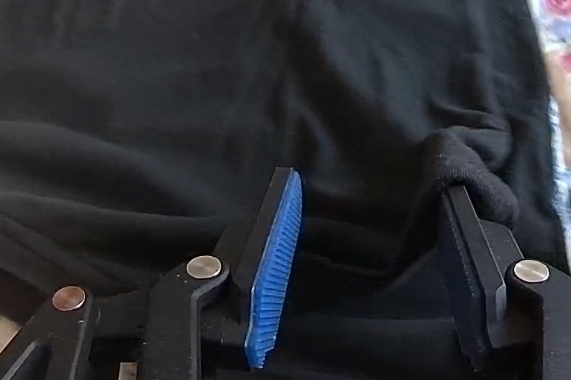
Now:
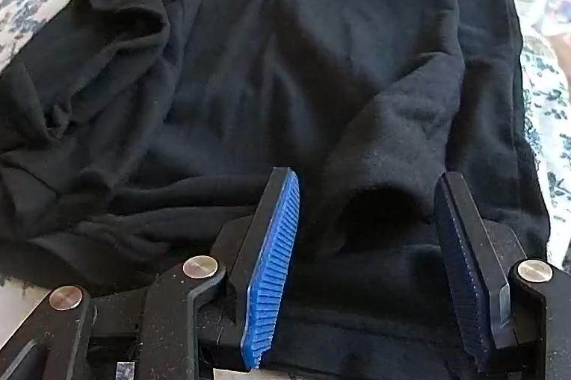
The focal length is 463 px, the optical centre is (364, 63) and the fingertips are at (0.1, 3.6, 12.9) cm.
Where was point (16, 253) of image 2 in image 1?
[2, 287]
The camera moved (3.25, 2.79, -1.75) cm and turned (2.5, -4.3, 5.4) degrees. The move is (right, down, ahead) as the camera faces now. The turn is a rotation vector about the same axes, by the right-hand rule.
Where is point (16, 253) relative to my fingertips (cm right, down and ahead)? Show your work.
In image 1: (2, 287)
Lens distortion: too large to triangulate
Depth ≈ 15.8 cm
Right of the camera ≈ -16.4 cm
Down from the camera ≈ 9.0 cm
From the fingertips = (right, down, depth) − fingertips = (-16.4, 9.0, 15.8) − (0.1, 3.6, 12.9) = (-16.5, 5.4, 2.9) cm
Between the fingers? no
